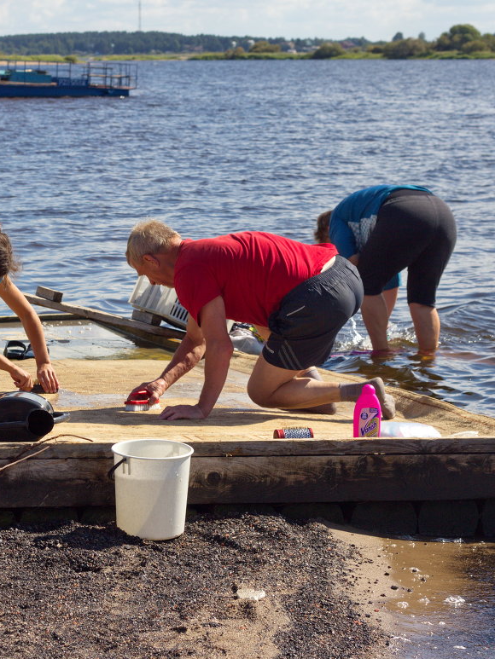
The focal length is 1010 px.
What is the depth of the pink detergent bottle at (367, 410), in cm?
516.4
